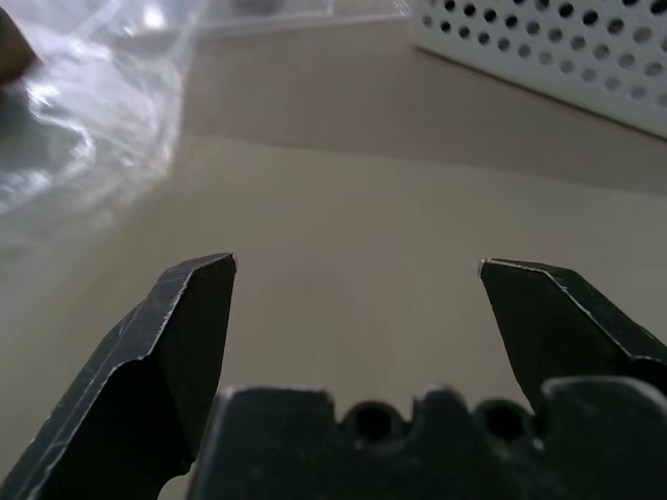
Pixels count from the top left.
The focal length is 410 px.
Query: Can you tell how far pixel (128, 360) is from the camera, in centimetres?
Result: The depth is 5.7 cm.
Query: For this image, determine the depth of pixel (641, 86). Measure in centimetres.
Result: Roughly 20.0 cm.
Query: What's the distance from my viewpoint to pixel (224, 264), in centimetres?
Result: Pixel (224, 264) sits about 9.5 cm away.
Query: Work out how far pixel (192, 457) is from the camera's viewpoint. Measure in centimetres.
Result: That's 6.8 cm.
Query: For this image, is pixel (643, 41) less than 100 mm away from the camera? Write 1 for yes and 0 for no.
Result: 0
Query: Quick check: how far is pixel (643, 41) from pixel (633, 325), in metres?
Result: The distance is about 0.191 m.
